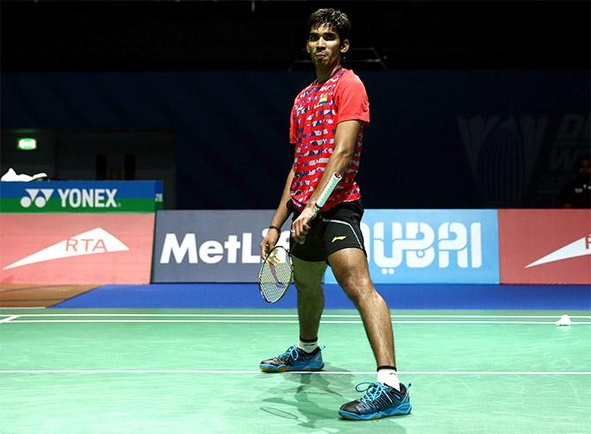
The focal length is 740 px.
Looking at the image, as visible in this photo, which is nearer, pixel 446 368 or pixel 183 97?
pixel 446 368

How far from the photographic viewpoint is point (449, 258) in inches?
330

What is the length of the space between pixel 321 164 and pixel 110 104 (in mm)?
10787

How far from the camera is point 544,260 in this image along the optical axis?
27.3ft

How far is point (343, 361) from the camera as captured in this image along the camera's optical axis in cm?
414

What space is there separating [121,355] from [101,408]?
4.14 feet

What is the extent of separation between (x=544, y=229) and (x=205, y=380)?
19.2 feet

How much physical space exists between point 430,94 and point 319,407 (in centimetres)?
1056

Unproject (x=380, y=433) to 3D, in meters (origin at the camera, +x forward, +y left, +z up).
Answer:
(2.72, -0.31, -0.80)

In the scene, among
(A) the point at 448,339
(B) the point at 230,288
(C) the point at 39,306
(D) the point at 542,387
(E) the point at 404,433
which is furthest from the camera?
(B) the point at 230,288

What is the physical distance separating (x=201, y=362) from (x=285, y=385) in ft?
2.33

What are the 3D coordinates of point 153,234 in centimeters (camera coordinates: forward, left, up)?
(848, 163, -20)

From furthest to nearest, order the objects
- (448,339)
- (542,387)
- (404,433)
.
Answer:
(448,339), (542,387), (404,433)

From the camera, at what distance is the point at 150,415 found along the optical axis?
2939 millimetres

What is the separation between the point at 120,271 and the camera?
8281 millimetres

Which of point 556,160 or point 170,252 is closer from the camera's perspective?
point 170,252

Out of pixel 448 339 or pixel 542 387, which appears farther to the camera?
pixel 448 339

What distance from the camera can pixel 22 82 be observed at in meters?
13.3

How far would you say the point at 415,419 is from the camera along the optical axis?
2908mm

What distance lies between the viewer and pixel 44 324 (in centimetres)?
546

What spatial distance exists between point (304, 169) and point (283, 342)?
1.71 metres

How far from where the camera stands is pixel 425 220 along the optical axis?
841 cm

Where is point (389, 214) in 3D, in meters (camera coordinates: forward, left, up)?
(8.43, -1.07, 0.03)
